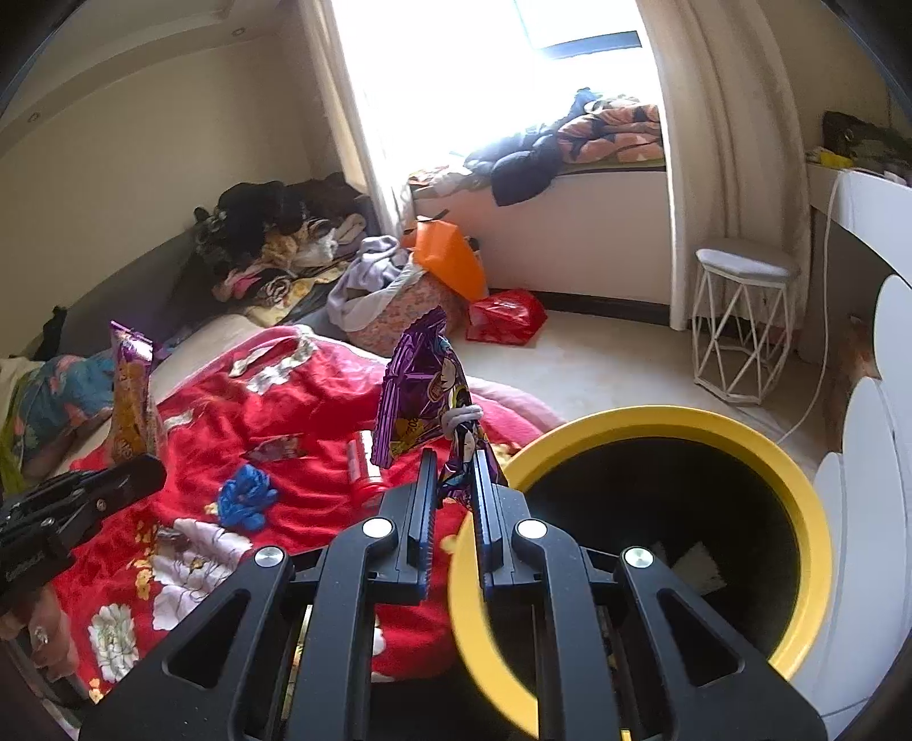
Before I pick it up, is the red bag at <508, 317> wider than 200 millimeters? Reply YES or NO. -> YES
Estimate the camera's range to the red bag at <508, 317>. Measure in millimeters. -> 1473 millimeters
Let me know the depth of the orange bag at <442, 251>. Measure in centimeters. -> 147.2 centimeters
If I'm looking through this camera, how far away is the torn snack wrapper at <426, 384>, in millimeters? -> 130 millimeters
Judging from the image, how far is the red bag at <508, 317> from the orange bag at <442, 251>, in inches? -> 16.3 inches
